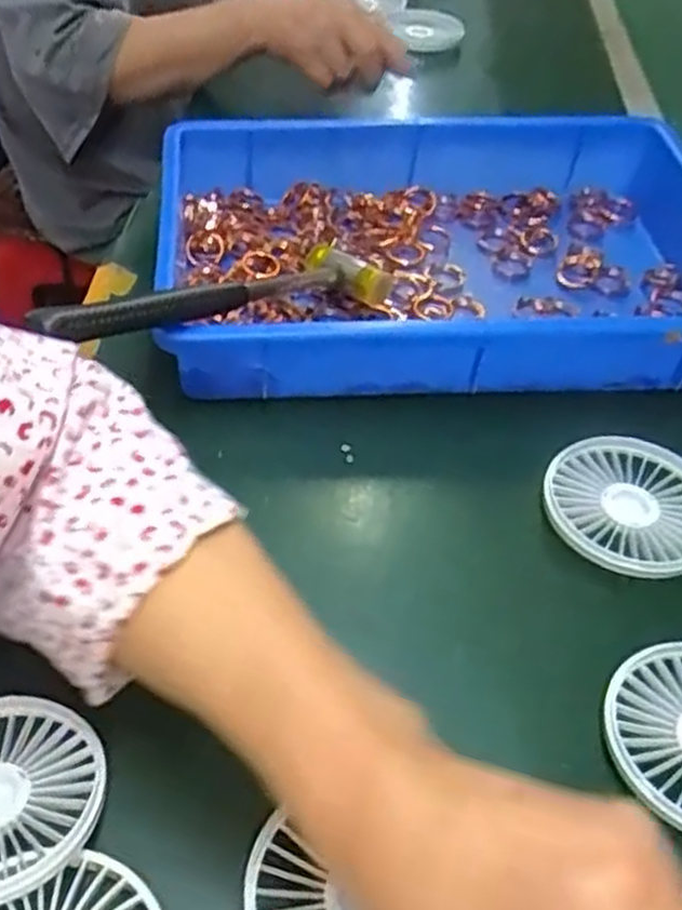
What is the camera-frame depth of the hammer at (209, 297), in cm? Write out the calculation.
Edges: (25, 323), (389, 274)
Physical span parallel to the image plane ≈ 21.3 cm
Apparent span = √((389 − 25)² + (323 − 274)²) = 367 px
Focal length ≈ 860 px
Distance from the camera = focal length × physical span / apparent span = 860 × 21.3 / 367 = 49.9 cm
